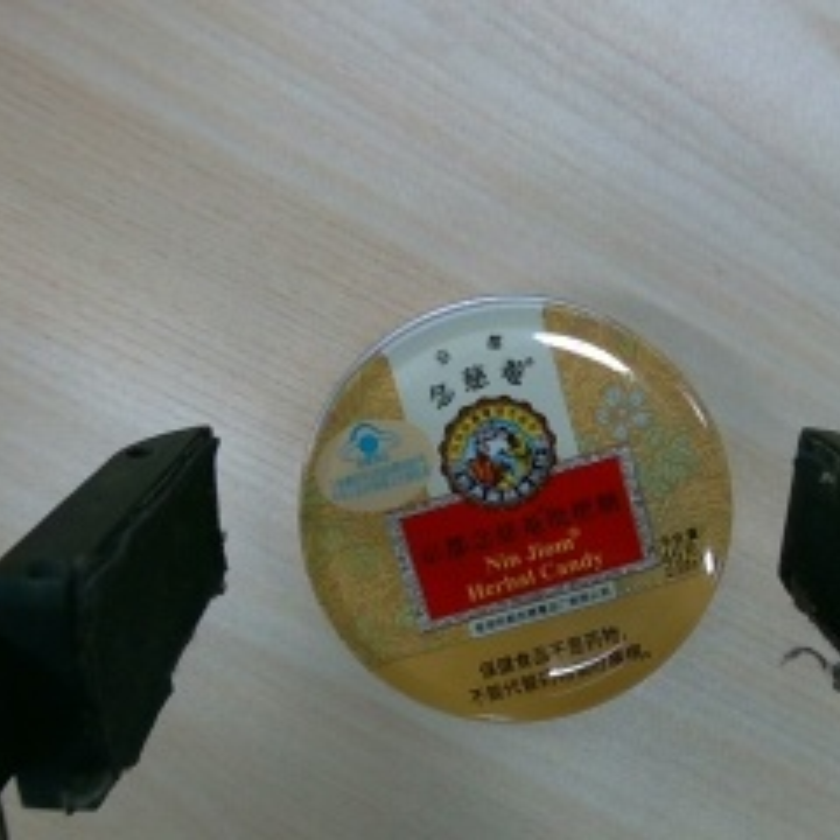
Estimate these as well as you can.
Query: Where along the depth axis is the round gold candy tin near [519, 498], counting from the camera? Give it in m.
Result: 0.12
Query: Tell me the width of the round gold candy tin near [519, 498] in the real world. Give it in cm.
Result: 7
